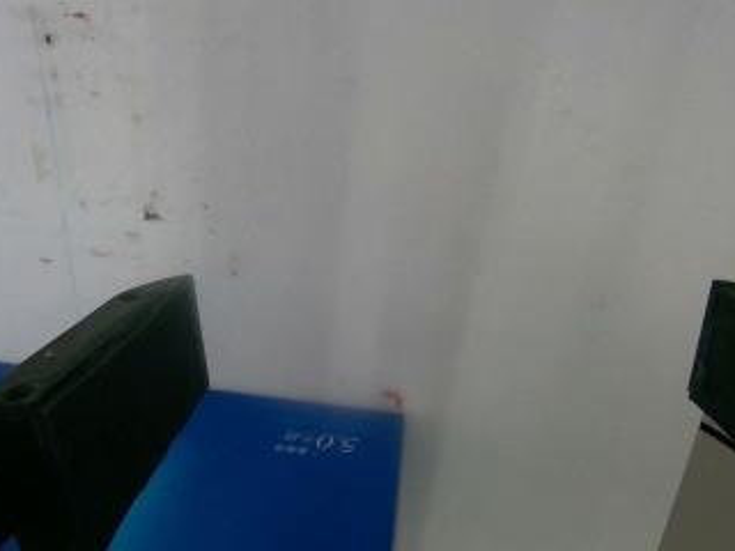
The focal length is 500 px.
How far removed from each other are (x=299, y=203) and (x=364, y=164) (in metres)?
0.032

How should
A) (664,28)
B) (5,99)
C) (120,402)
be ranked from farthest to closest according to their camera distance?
1. (5,99)
2. (664,28)
3. (120,402)

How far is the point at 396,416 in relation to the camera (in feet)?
0.767

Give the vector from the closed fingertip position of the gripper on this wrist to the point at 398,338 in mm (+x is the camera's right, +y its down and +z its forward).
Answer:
(-2, 21, 112)

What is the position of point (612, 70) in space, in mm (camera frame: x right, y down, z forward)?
(91, -77, 180)

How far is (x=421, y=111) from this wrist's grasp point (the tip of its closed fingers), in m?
0.107

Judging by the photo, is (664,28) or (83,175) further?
(83,175)

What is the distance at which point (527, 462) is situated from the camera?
239 millimetres

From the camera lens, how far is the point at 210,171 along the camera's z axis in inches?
8.28

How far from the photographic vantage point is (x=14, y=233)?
231 millimetres

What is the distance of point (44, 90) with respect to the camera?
0.682ft

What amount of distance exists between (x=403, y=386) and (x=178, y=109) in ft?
0.503

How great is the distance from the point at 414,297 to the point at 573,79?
10.7 centimetres

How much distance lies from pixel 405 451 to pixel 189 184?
0.159 meters

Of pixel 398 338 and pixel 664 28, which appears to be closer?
pixel 664 28

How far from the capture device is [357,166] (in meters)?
0.203

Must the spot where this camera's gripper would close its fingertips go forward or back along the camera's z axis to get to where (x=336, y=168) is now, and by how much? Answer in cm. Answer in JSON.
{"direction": "forward", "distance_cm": 9.1}

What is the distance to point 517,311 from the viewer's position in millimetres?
215

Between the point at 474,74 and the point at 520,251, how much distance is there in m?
0.073

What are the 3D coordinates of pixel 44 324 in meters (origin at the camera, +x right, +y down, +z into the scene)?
(-0.153, 0.023, 0.245)

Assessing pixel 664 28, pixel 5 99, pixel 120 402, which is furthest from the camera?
pixel 5 99

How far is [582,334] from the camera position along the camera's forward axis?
0.705 feet

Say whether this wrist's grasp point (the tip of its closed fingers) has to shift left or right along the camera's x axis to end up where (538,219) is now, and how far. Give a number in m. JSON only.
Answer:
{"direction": "right", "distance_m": 0.054}

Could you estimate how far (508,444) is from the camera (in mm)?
237

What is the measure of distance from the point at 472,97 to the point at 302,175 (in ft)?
0.243

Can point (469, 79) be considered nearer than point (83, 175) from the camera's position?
Yes

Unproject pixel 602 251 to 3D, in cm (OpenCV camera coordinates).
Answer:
(9.8, -1.0, 20.2)
